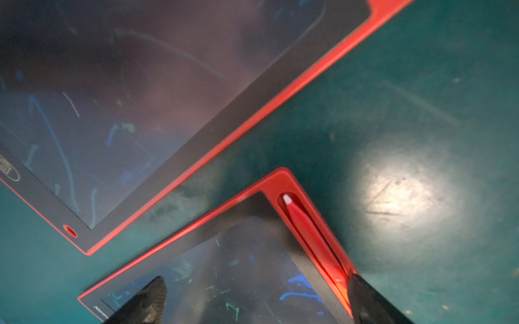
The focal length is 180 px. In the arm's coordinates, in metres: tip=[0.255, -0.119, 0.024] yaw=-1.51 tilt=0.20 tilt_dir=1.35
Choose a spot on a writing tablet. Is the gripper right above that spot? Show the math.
Writing tablet: at (240, 269)
Where the gripper would land: (259, 263)
Offset right in the image ≈ -0.011 m
Offset up in the image ≈ -0.007 m
Image right, in the arm's axes = (cos(yaw), sin(yaw)) = (cos(-1.51), sin(-1.51)) = (0.061, -0.998)
Image up, in the arm's axes = (-sin(yaw), cos(yaw)) = (0.998, 0.061)
Move = offset right × image right + offset up × image up = -0.011 × (0.061, -0.998) + (-0.007) × (0.998, 0.061) = (-0.008, 0.011) m
Target = tip + move = (0.255, -0.119) + (-0.008, 0.011) = (0.247, -0.108) m
Distance to move = √((-0.008)² + 0.011²) = 0.014 m
Lined up (within 0.02 m)? 0.014 < 0.02, so yes
